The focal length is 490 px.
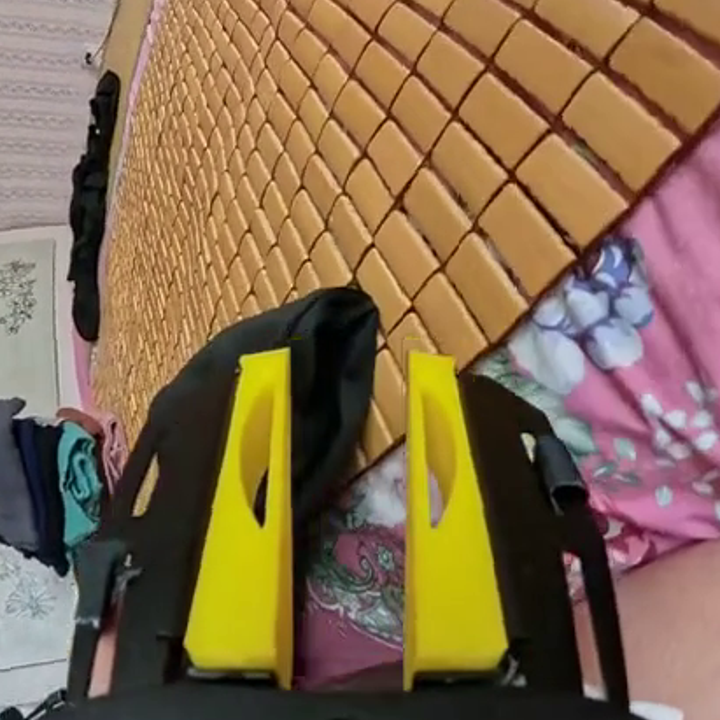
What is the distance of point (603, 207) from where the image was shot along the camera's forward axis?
15.6cm

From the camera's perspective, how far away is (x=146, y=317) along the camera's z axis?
29.78 inches

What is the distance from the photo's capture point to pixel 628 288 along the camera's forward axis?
0.15 meters

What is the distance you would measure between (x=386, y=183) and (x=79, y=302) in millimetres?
1448

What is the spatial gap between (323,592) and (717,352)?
0.959ft

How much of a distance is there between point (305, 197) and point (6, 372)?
1.92 metres

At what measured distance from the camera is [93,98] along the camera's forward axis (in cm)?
116.6

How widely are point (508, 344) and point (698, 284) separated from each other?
3.18 inches

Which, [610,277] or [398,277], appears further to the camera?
[398,277]

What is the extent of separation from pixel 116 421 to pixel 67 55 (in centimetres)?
161.3

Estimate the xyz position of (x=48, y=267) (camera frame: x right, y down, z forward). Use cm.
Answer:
(-145.0, -43.0, 199.4)

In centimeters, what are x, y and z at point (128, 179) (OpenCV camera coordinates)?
(-47.2, -36.8, 90.1)

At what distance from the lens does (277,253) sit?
1.148 feet

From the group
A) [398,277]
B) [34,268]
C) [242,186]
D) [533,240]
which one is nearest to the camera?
[533,240]

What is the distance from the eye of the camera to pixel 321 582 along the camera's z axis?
1.073 feet

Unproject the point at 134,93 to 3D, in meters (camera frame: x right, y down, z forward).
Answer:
(-0.496, -0.584, 0.921)

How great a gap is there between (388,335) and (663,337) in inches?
5.44

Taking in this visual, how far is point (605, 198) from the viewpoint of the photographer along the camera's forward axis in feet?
0.51

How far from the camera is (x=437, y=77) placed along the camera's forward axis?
21.2 cm

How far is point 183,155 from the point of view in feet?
1.84

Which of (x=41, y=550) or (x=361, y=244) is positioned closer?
(x=361, y=244)

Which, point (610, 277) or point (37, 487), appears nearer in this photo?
point (610, 277)

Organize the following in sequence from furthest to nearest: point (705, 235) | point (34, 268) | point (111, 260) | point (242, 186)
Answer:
point (34, 268) → point (111, 260) → point (242, 186) → point (705, 235)
